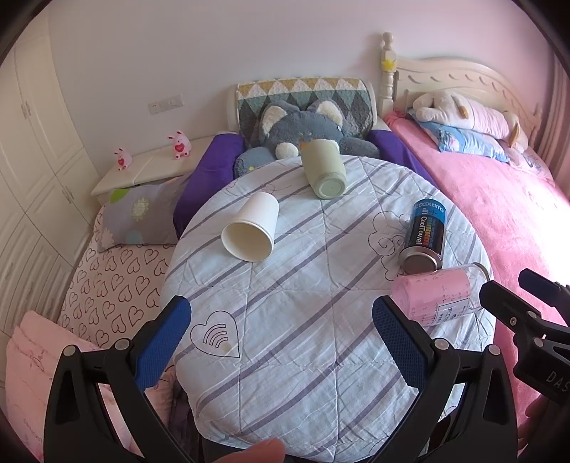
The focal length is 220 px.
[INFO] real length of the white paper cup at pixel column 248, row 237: 10.6 cm
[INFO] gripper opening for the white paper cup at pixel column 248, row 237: 6.2 cm
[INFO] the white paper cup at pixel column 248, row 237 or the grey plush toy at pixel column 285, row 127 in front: The white paper cup
